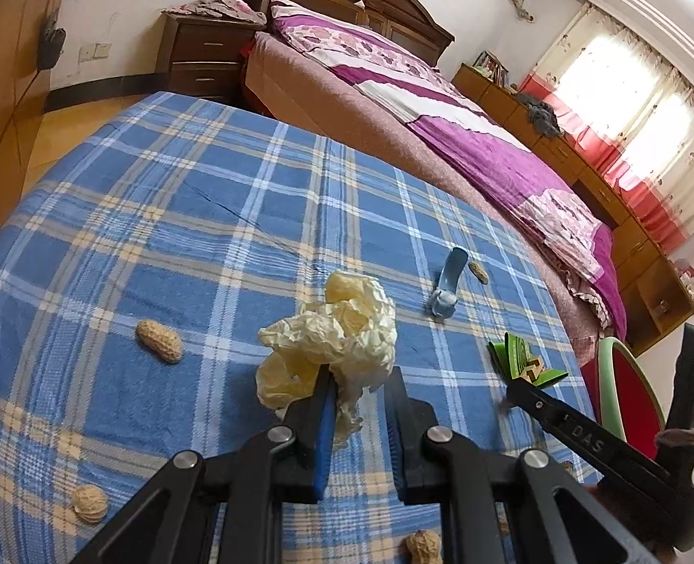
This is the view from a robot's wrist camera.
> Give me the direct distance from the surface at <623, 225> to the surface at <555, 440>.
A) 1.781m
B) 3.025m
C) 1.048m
B) 3.025m
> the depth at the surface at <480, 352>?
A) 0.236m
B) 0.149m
A) 0.236m
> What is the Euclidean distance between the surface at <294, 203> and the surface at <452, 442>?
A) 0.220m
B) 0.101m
A) 0.220m
